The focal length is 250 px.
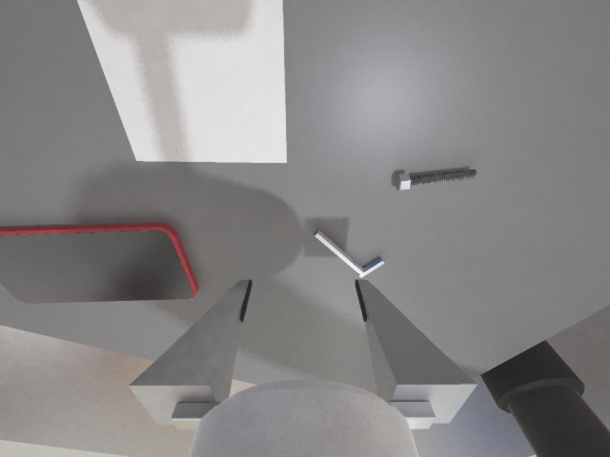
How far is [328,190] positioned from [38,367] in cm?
282.9

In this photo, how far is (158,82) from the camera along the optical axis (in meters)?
0.12

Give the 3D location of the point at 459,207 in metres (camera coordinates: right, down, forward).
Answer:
(0.103, -0.014, 0.165)

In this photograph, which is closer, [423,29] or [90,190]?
[423,29]

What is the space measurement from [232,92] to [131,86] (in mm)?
50

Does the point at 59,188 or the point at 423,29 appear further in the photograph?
the point at 59,188

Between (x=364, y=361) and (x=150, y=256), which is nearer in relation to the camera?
(x=150, y=256)

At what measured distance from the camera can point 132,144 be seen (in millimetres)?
139

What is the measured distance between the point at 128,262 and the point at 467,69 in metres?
0.24

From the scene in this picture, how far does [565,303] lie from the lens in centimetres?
22.1

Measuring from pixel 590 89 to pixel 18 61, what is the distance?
0.932ft

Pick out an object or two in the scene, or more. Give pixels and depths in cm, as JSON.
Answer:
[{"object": "tile", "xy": [194, 76], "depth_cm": 12.1}, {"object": "hex key", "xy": [346, 257], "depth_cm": 18.3}, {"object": "phone", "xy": [95, 264], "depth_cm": 18.0}, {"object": "bolt", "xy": [430, 178], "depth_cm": 14.7}]

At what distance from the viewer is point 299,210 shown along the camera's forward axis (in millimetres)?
166

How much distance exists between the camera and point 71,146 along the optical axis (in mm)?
141

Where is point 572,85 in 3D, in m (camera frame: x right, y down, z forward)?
(0.136, -0.073, 0.126)

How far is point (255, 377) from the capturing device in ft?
0.96

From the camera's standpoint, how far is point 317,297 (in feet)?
0.70

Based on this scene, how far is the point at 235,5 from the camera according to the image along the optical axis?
0.349ft
